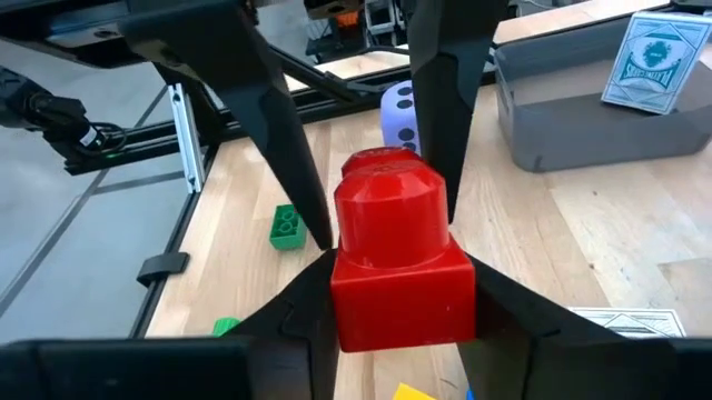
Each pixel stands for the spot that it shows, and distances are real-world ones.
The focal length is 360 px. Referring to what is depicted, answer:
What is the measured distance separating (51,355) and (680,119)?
43.2cm

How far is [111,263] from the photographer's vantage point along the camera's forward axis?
1.692 m

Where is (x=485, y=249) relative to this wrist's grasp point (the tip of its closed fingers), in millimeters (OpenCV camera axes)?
(107, 25, 221)

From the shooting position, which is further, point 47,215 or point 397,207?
point 47,215

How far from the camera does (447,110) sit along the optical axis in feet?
0.342

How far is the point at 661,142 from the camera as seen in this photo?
33.6 cm

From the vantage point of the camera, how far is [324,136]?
1.685ft

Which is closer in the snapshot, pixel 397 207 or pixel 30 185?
pixel 397 207

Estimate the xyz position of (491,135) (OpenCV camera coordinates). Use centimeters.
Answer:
(16.1, -8.1, 43.2)

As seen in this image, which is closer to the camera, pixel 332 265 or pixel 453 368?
pixel 332 265

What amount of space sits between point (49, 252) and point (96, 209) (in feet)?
1.011

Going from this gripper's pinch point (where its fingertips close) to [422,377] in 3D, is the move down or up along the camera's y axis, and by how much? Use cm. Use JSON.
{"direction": "down", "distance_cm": 11.4}

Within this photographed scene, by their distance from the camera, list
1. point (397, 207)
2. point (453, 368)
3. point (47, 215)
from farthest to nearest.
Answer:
point (47, 215) > point (453, 368) > point (397, 207)

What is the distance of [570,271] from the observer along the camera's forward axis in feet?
0.975

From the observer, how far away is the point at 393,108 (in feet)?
1.234

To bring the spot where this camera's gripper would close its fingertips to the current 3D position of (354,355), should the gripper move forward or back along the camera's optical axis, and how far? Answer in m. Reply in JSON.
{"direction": "forward", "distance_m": 0.184}

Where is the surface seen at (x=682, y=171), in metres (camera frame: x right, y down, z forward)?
(0.305, -0.029, 0.334)

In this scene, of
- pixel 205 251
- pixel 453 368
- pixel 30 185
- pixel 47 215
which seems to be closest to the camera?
pixel 453 368

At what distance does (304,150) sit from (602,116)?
421 mm

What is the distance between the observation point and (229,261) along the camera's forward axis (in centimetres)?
39.6

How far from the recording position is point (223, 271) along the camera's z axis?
1.275 feet

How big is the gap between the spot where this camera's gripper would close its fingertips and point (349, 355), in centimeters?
21.5

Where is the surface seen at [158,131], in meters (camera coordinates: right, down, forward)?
(-0.339, -0.120, 0.609)

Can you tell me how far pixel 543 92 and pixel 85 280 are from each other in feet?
6.515

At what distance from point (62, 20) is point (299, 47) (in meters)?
2.887

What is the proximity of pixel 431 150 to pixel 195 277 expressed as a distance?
0.360 metres

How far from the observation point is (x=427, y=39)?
10.5cm
